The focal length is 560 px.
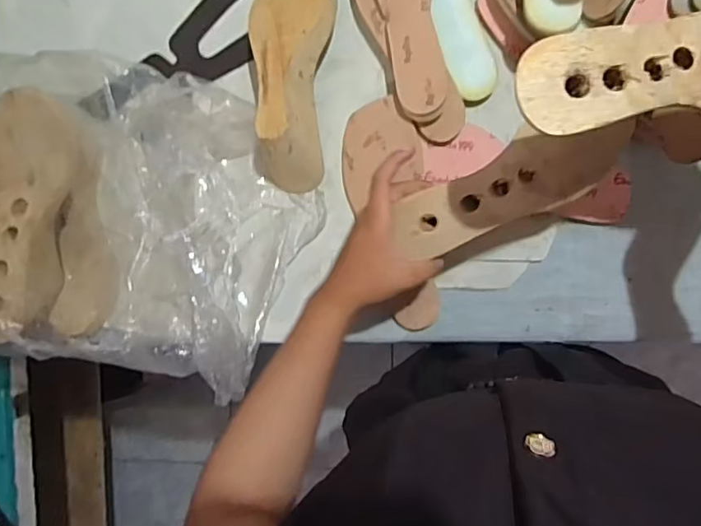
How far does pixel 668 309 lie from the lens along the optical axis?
21.40 inches

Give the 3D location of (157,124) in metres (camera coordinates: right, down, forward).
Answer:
(-0.157, -0.114, 0.483)

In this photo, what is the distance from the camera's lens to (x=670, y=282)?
1.784ft

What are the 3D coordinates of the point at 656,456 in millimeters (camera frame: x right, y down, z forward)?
(143, 90, 246)

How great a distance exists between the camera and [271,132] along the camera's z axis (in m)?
0.523

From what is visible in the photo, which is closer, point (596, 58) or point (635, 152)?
point (596, 58)

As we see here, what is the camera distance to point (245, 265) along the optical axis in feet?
2.008

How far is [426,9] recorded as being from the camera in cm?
54.7

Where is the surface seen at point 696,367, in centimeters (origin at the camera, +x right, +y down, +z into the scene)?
(85.0, 25.7, 128.3)

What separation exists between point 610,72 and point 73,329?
1.816 ft

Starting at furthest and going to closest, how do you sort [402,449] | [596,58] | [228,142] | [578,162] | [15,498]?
[15,498] > [228,142] > [578,162] > [596,58] > [402,449]

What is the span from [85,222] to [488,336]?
0.437 metres

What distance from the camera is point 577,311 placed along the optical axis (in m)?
0.555

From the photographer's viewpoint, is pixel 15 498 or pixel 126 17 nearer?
pixel 126 17

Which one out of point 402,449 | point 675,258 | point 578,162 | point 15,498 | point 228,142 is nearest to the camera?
point 402,449

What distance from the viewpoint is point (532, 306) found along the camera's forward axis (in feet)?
1.845

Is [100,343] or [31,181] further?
[31,181]

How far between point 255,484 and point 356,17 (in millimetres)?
463

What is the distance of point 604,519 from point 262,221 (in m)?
0.460

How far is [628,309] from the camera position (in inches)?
21.34

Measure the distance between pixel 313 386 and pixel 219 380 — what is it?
84mm

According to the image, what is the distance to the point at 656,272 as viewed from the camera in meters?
0.551

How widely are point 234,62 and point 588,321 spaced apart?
1.530ft
